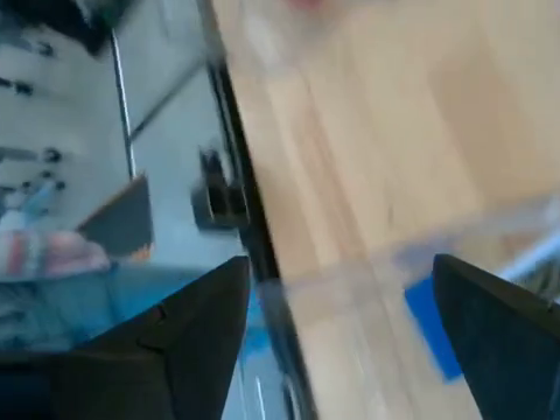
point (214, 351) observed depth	7.9 cm
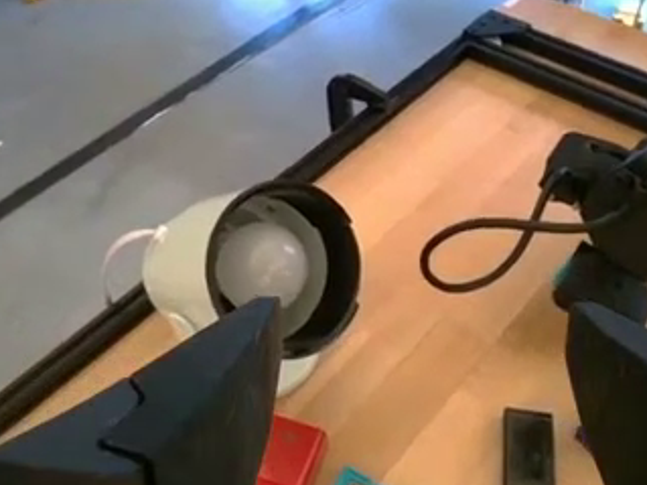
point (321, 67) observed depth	225.0 cm
